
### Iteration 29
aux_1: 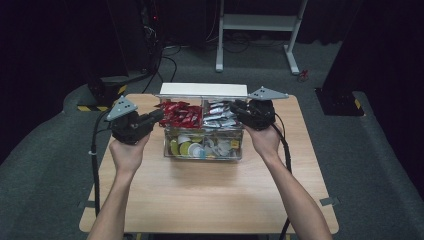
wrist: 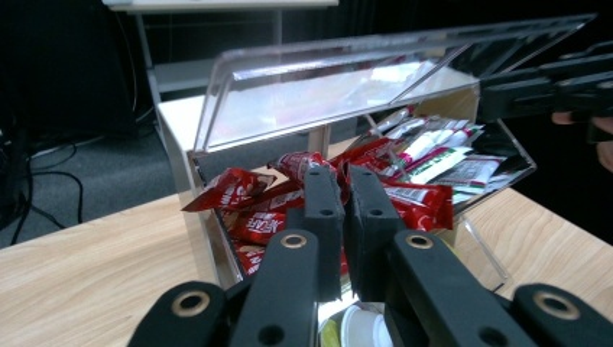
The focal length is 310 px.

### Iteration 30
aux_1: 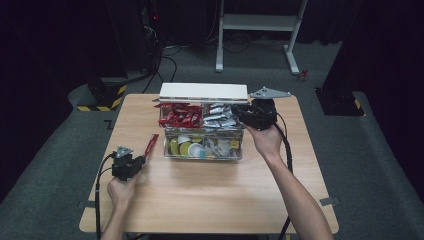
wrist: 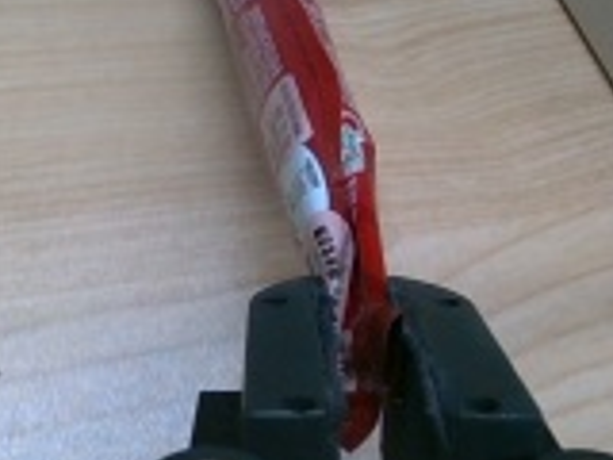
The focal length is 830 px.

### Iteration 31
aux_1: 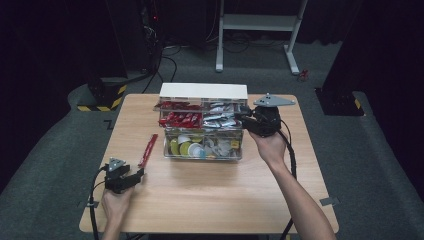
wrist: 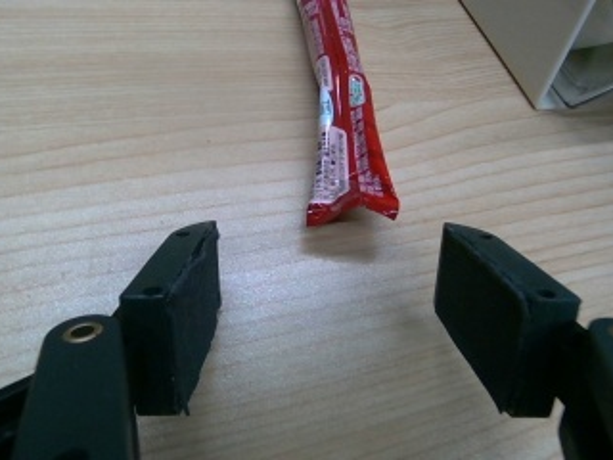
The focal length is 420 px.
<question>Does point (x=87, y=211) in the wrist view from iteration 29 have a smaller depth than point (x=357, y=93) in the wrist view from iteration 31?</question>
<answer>No.</answer>
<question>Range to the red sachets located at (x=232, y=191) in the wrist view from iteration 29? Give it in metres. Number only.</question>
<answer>0.18</answer>
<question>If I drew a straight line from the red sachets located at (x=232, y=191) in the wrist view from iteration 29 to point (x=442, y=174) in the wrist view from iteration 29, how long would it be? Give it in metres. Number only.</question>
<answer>0.17</answer>
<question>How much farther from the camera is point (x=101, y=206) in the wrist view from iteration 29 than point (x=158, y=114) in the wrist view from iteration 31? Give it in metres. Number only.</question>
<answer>1.21</answer>
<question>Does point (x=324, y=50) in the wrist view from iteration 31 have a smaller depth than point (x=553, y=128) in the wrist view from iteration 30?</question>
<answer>Yes.</answer>
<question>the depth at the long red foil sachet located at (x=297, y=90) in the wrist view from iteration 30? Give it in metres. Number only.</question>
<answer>0.12</answer>
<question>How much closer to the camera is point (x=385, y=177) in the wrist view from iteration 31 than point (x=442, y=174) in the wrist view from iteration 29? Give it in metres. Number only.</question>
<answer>0.13</answer>
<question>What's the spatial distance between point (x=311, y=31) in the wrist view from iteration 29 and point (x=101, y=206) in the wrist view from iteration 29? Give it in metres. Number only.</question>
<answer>1.65</answer>
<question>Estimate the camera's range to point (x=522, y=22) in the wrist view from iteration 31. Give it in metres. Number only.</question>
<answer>0.17</answer>
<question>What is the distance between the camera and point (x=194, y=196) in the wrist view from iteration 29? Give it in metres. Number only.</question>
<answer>0.18</answer>
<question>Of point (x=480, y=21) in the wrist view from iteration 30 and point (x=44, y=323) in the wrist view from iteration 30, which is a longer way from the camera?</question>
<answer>point (x=480, y=21) in the wrist view from iteration 30</answer>
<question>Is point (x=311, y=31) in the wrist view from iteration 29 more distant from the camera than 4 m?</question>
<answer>No.</answer>
